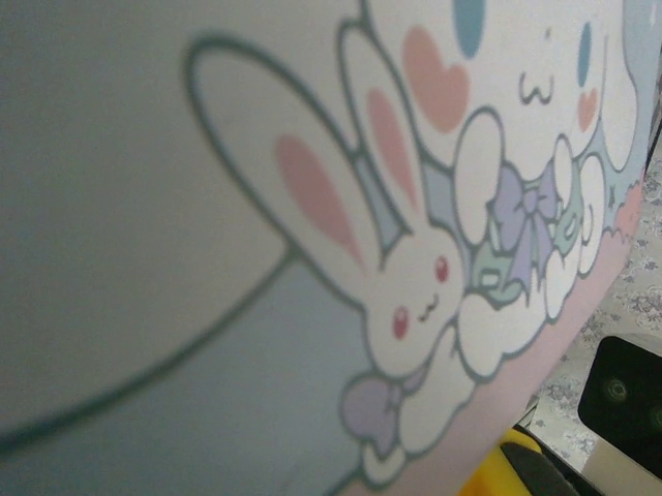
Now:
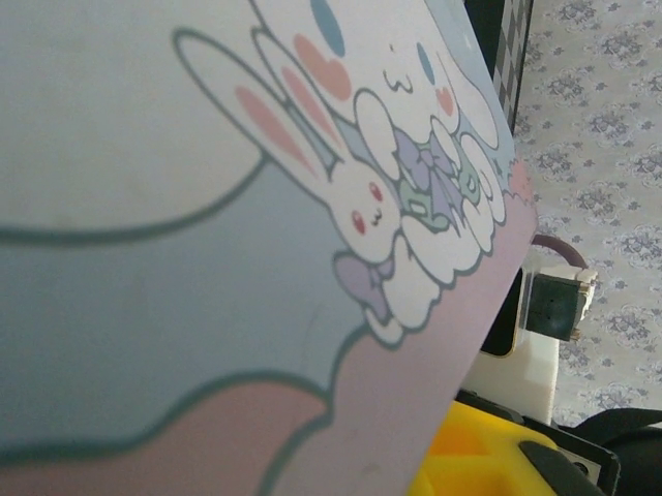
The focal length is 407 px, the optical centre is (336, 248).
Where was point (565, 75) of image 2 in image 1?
out of view
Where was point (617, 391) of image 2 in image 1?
out of view
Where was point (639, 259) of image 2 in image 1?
out of view
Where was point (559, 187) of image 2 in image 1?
out of view
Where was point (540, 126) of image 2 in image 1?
out of view
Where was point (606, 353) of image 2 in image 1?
out of view
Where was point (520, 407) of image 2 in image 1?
out of view
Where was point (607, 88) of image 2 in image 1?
out of view
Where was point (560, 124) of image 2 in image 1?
out of view
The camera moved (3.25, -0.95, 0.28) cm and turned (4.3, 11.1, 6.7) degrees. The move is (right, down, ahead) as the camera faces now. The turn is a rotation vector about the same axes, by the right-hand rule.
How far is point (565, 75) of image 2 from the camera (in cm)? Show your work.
Match in image 1: out of view, so can't triangulate
Depth ≈ 62.5 cm
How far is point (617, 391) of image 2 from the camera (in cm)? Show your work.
Match in image 1: out of view, so can't triangulate
Depth ≈ 58.2 cm
